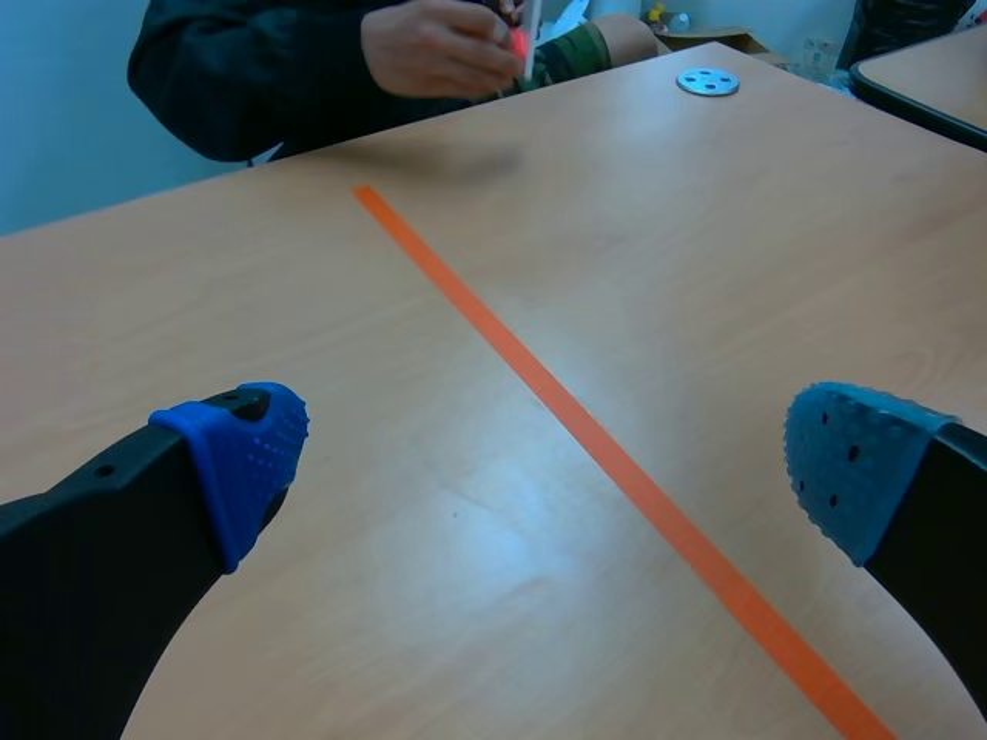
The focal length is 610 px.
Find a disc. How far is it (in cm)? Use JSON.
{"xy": [708, 80], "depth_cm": 69.6}
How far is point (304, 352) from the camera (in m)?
0.418
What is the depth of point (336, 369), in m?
0.409
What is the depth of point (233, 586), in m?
0.312
